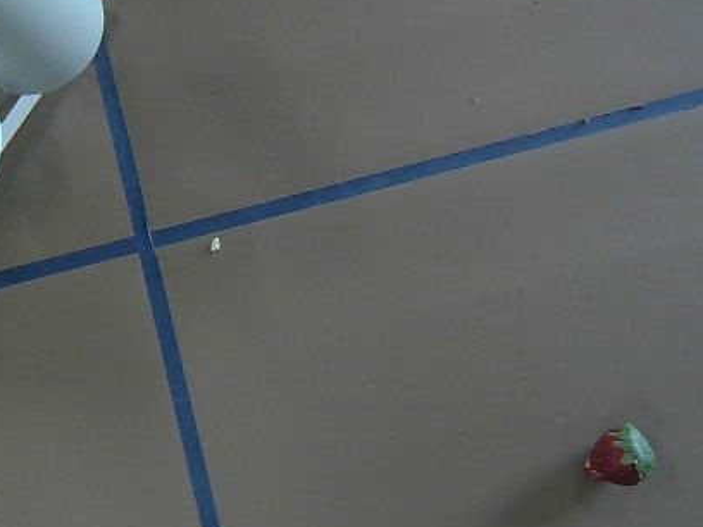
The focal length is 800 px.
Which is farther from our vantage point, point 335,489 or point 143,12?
point 143,12

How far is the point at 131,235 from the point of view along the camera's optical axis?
467 millimetres

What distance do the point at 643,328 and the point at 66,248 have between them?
33.2 cm

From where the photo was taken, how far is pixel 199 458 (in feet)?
1.482

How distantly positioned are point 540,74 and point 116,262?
268 mm

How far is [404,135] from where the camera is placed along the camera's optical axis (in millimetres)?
467

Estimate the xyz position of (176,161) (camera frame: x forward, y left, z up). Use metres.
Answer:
(0.471, 0.100, 0.059)

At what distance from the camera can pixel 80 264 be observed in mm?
466

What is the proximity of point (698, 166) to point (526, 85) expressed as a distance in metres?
0.111

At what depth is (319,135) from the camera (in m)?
0.469

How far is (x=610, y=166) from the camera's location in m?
0.459

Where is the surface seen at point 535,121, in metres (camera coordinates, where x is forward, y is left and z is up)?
(0.464, -0.108, 0.083)

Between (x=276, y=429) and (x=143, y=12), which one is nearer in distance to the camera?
(x=276, y=429)

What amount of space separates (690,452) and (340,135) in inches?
10.59

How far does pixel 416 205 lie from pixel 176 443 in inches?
7.47

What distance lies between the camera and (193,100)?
18.66 inches

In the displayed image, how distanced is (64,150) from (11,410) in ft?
0.492

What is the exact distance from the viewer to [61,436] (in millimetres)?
456

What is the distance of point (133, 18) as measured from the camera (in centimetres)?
48.1

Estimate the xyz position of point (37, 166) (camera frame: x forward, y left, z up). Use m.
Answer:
(0.474, 0.180, 0.056)
